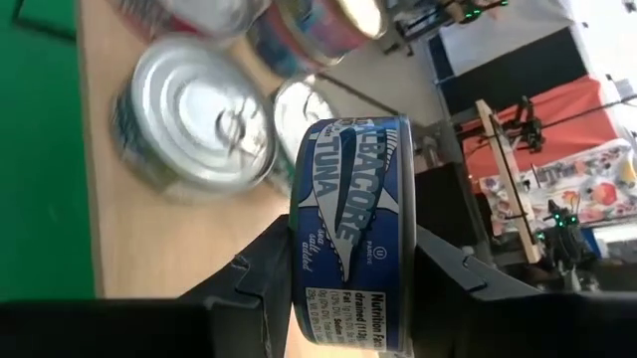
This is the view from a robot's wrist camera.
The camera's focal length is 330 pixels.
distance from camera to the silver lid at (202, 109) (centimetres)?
Around 16.5 centimetres
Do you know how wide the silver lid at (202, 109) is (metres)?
Around 0.082 metres
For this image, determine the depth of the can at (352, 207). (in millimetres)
Around 86 millimetres
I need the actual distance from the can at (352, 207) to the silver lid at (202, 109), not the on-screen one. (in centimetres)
Around 11.2 centimetres
